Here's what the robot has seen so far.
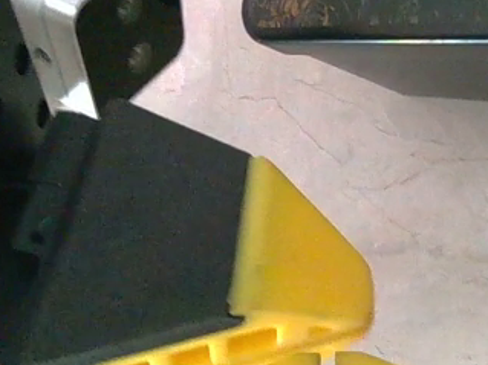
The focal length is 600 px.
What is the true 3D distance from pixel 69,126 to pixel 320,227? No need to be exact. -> roughly 57 mm
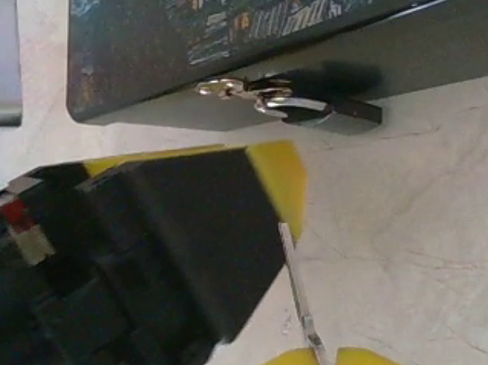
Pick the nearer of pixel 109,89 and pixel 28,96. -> pixel 109,89
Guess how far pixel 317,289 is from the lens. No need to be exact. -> roughly 283 mm
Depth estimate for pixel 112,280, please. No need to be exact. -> roughly 169 mm
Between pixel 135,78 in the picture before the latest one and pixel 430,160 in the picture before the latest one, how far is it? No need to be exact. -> roughly 122 mm
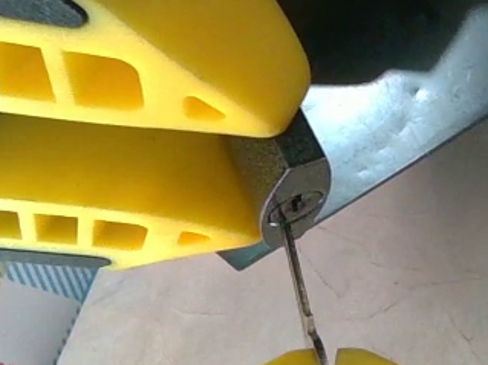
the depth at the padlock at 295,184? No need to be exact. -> roughly 103 mm
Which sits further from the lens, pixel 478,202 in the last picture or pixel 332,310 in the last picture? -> pixel 332,310 in the last picture
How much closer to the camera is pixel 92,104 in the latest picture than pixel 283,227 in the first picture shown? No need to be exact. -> 23 mm
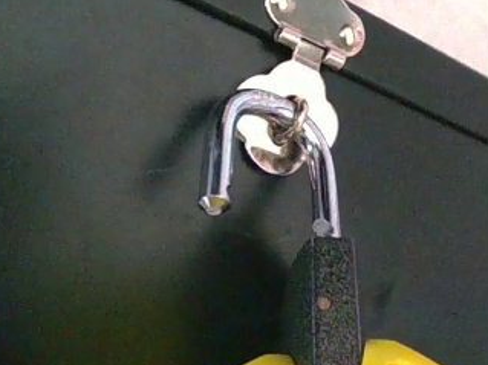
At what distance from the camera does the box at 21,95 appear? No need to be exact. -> roughly 108 mm
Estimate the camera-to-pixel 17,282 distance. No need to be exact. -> roughly 105 mm
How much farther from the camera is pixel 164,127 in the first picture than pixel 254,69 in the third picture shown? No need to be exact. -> 33 mm
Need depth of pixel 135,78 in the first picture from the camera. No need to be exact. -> roughly 182 mm
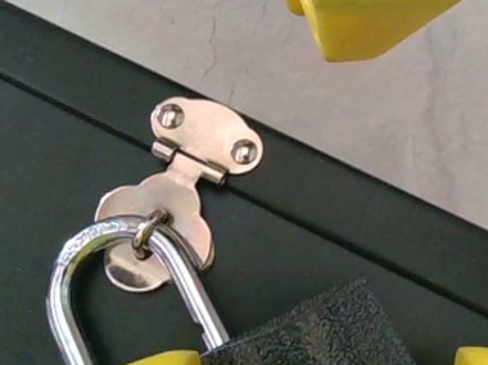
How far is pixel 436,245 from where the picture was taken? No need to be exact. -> roughly 110 mm
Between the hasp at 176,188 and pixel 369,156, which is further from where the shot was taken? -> pixel 369,156
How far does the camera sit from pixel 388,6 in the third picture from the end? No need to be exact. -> roughly 121 mm
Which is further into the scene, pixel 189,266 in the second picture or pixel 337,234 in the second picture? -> pixel 337,234 in the second picture
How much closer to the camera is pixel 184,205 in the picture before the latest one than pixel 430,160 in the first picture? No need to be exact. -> 118 mm
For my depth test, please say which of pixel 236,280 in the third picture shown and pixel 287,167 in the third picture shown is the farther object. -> pixel 236,280 in the third picture shown
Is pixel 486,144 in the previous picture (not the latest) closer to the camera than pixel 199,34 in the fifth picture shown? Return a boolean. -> true
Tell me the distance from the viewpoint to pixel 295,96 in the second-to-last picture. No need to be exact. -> roughly 123 mm
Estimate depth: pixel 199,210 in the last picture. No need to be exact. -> roughly 112 mm
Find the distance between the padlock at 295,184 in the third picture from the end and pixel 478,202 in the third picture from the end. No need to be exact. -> roughly 155 mm
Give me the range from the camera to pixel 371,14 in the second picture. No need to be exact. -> roughly 147 mm
